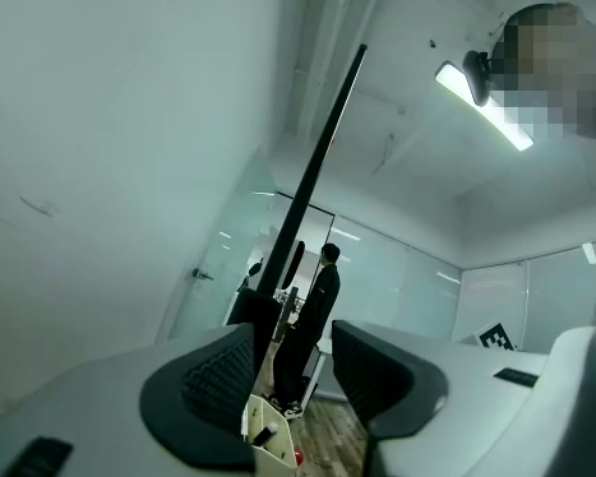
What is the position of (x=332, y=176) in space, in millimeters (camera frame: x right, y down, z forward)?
(490, -875, 2615)

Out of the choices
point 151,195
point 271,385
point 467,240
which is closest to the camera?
point 151,195

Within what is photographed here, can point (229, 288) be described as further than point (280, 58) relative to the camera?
Yes

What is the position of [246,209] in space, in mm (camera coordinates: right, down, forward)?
(-544, -306, 1987)

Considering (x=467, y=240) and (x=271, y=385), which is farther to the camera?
(x=467, y=240)

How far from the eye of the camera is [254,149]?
72.47 inches

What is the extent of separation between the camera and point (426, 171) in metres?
2.559

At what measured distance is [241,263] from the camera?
224.1 centimetres

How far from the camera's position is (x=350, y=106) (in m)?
2.090

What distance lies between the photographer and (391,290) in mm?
2353

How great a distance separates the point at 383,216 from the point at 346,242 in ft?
2.233

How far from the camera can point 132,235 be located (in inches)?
28.60

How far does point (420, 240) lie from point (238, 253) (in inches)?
97.42

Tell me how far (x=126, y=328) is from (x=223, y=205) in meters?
1.202

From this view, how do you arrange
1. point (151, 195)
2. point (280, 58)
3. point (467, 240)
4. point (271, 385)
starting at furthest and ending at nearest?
point (467, 240), point (271, 385), point (280, 58), point (151, 195)

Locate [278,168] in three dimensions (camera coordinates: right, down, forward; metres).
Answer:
(-0.257, -0.945, 2.495)

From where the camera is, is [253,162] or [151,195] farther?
[253,162]

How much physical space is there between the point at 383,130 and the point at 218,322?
3.210 m

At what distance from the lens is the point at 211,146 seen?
1094 millimetres

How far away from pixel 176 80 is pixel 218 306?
204.2cm

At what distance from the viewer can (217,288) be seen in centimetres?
187.6

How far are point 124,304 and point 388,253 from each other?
8.930 ft

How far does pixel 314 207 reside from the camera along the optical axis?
2.531 metres
